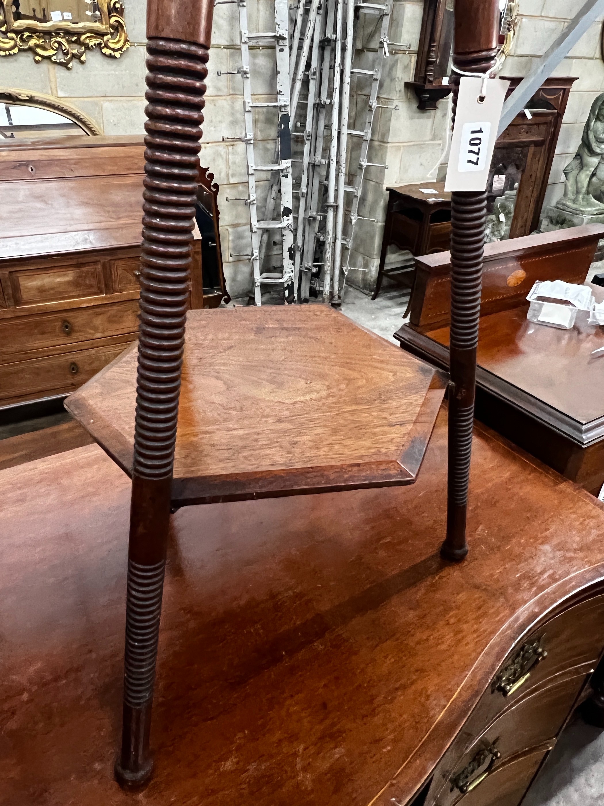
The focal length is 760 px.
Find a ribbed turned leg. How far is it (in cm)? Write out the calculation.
Location: (160, 366)
Edges: (132, 783), (177, 44)
Apparent span = sqrt((177 - 132)^2 + (783 - 44)^2) = 740 px
Real span: about 50.8 cm
Distance = focal length * real span / apparent span = 760 * 50.8 / 740 = 52.2 cm
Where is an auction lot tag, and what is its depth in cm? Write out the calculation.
Location: (474, 133)
Edges: (463, 190), (489, 78)
Apparent span = sqrt((489 - 463)^2 + (190 - 78)^2) = 115 px
Real span: about 10.7 cm
Distance = focal length * real span / apparent span = 760 * 10.7 / 115 = 70.7 cm
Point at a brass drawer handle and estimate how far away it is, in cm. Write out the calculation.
Location: (519, 667)
Edges: (493, 692), (543, 636)
Apparent span = sqrt((543 - 493)^2 + (692 - 636)^2) = 75 px
Real span: about 8.3 cm
Distance = focal length * real span / apparent span = 760 * 8.3 / 75 = 84.1 cm
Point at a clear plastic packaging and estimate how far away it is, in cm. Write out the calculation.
Location: (558, 303)
Edges: (530, 305), (594, 300)
Apparent span = sqrt((594 - 530)^2 + (305 - 300)^2) = 64 px
Real span: about 11.6 cm
Distance = focal length * real span / apparent span = 760 * 11.6 / 64 = 137.8 cm
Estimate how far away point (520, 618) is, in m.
0.797
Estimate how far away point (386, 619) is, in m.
0.787
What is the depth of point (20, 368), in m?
1.813
